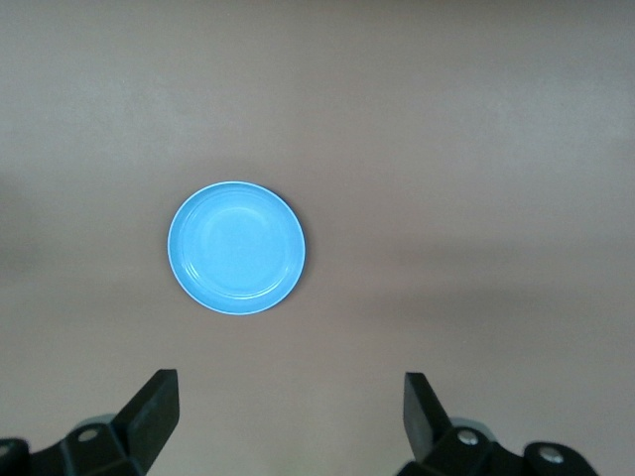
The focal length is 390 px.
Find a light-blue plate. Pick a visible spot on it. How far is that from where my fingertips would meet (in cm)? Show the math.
Where the fingertips would meet: pixel (294, 379), depth ~ 16.4 cm
Light-blue plate: pixel (237, 248), depth ~ 57.3 cm
Ahead = object depth - fingertip depth = 57.3 - 16.4 = 40.9 cm
Right of the fingertips ~ -11.2 cm
Down from the fingertips ~ -4.7 cm
Straight-line distance = sqrt(ahead**2 + right**2 + down**2) = sqrt(40.9**2 + (-11.2)**2 + (-4.7)**2) = 42.7 cm
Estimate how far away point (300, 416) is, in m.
0.631
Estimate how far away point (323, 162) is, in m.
0.556
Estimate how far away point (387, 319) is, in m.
0.601
